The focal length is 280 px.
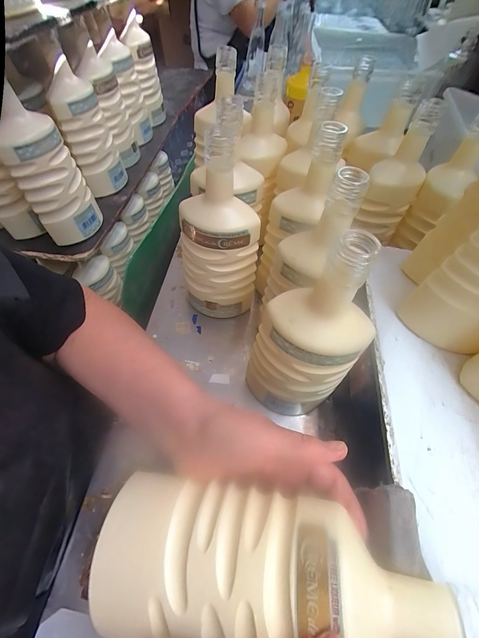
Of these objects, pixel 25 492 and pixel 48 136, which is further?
pixel 48 136

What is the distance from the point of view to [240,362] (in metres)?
0.412

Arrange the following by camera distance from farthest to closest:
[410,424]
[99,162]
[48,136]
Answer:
[99,162] → [48,136] → [410,424]

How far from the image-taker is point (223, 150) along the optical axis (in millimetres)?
277

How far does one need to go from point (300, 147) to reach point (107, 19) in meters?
0.445

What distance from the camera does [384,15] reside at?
25.45 inches

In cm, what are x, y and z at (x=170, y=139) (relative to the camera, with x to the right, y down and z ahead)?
(-26.5, -69.0, 107.6)

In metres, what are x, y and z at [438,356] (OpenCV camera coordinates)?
(0.208, 0.039, 0.292)

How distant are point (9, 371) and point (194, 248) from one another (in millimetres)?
222

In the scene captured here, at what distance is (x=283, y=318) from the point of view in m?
0.246

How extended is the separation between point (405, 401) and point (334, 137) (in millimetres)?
267

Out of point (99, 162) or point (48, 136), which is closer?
point (48, 136)

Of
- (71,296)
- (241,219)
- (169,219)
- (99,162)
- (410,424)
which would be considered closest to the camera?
(410,424)

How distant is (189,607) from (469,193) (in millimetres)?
409

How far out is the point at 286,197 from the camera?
0.354 m

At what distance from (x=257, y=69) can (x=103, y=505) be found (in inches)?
42.56

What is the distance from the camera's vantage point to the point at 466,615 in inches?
6.09

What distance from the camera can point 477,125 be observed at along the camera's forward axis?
0.352m

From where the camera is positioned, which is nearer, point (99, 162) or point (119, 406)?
point (119, 406)

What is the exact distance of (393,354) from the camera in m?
0.292

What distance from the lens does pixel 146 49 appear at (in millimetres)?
601

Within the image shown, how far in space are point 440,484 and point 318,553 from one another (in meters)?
0.131

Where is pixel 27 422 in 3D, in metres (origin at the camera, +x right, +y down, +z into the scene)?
(-0.171, 0.083, 0.225)
